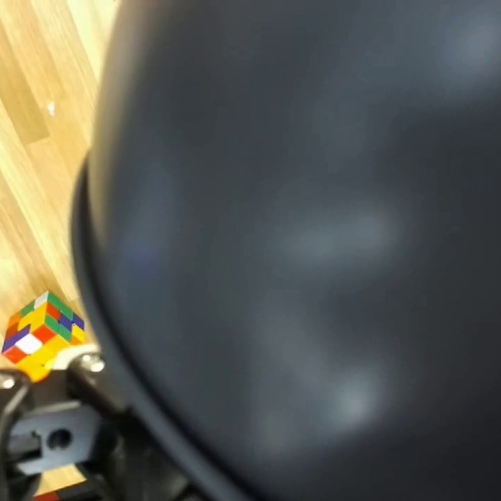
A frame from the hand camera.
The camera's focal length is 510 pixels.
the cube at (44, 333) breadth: 7.5 cm
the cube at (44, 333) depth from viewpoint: 48.5 cm
